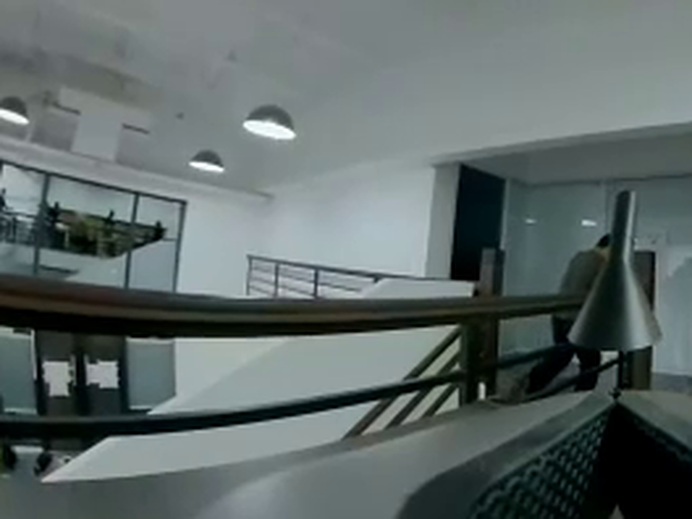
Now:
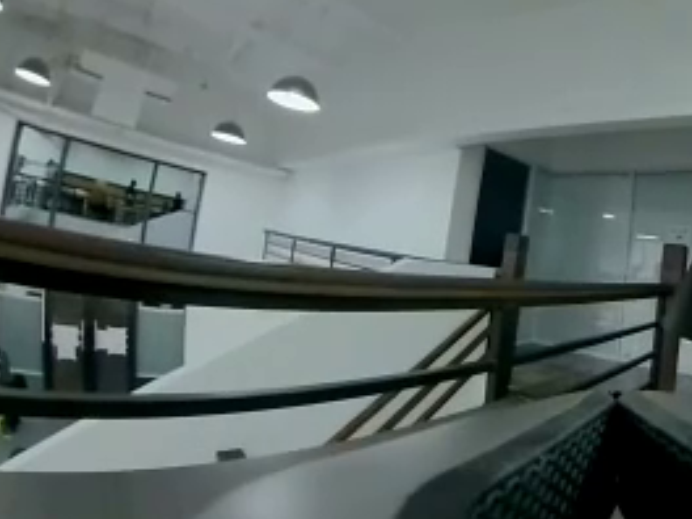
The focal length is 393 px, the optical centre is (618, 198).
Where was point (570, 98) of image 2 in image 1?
[536, 114]
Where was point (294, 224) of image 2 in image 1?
[277, 248]
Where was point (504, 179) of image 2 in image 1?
[480, 194]
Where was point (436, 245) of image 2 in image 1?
[416, 262]
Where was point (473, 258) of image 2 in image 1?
[453, 273]
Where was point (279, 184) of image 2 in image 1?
[259, 209]
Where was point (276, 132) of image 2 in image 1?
[254, 159]
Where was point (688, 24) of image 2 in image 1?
[645, 38]
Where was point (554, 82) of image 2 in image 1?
[520, 100]
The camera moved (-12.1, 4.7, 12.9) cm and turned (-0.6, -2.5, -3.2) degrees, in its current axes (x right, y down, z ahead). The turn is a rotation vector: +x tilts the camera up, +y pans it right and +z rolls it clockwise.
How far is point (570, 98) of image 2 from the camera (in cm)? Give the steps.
In image 1: (536, 114)
Lens distortion: small
With the camera's turn undone = (536, 114) rotated by (0.6, 2.5, 3.2) degrees = (558, 106)
Shift in x = 558 - 570 = -12 px
Pixels from centre = 558 - 618 = -60 px
Depth = (focal length * move right - pixels from centre * move ahead) / shift = (393 * (-12.1) - (-60) * 12.9) / (-12) = (-4755.3 - (-774)) / (-12) = -3981.3 / (-12) = 331.8 cm
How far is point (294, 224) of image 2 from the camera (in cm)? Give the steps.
In image 1: (277, 248)
Lens distortion: too large to triangulate
Depth: about 570.7 cm
